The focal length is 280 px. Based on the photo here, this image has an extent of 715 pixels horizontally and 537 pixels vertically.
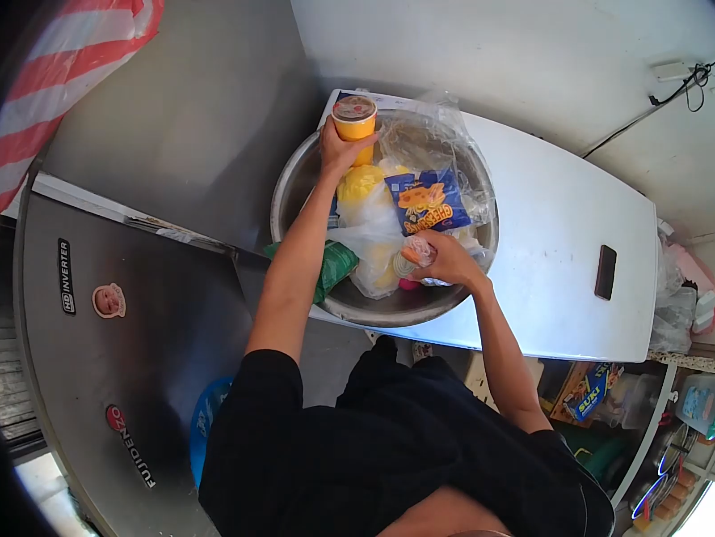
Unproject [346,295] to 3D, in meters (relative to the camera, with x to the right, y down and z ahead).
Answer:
(-0.024, 0.059, 0.590)

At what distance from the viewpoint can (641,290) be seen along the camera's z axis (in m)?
0.542

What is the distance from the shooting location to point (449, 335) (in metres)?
0.633

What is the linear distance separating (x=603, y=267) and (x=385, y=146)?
0.726m

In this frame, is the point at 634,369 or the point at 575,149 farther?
the point at 634,369

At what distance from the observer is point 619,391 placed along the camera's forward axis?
78.2 cm

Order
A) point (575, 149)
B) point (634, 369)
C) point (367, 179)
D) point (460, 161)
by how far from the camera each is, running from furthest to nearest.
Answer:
point (634, 369) > point (575, 149) > point (367, 179) > point (460, 161)

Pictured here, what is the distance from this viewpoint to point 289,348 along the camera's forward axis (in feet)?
0.945

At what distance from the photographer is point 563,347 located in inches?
23.29

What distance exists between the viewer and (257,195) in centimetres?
63.2

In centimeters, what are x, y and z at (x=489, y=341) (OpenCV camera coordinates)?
(20.8, 11.7, 39.1)

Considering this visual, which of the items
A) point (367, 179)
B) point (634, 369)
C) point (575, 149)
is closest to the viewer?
point (367, 179)

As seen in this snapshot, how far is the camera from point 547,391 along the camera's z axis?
142.3 centimetres

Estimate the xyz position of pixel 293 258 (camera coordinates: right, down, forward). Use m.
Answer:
(-0.090, -0.014, 0.379)

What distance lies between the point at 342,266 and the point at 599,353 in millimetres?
816

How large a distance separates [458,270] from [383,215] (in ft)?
0.615

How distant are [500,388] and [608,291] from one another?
579 millimetres

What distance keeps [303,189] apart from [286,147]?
8.42 inches

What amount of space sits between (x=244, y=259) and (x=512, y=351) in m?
0.599

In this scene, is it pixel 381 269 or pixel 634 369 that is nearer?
pixel 381 269

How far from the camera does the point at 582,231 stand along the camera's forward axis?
1.963 ft

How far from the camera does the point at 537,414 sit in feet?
0.988
